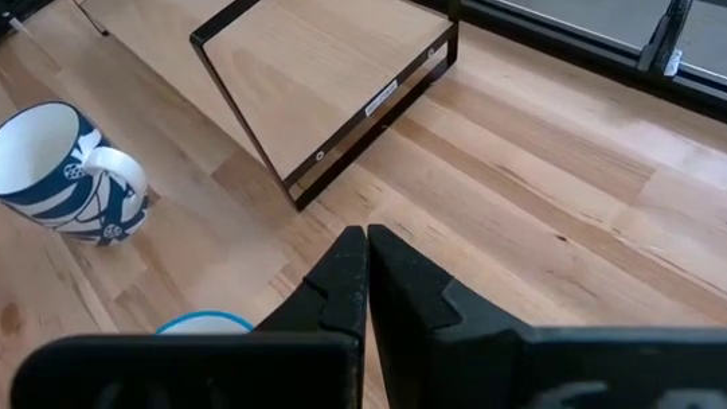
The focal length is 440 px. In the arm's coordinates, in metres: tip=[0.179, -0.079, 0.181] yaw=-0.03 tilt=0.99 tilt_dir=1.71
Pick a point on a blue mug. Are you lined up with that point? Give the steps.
Blue mug: at (40, 184)
Spot straight below the gripper: (423, 378)
Offset right in the picture ~ -0.229 m
Offset up in the picture ~ 0.107 m
Picture right, in the arm's axes = (cos(yaw), sin(yaw)) = (cos(-0.03), sin(-0.03)) = (1.000, -0.030)
Picture up, in the arm's axes = (-sin(yaw), cos(yaw)) = (0.030, 1.000)
Move = offset right * picture right + offset up * picture up = -0.229 * (1.000, -0.030) + 0.107 * (0.030, 1.000) = (-0.226, 0.114) m
Goal = tip + move = (0.179, -0.079) + (-0.226, 0.114) = (-0.047, 0.035) m
Length of the move = sqrt((-0.226)**2 + 0.114**2) = 0.253 m
Lined up (within 0.02 m)? 0.253 >= 0.02, so no
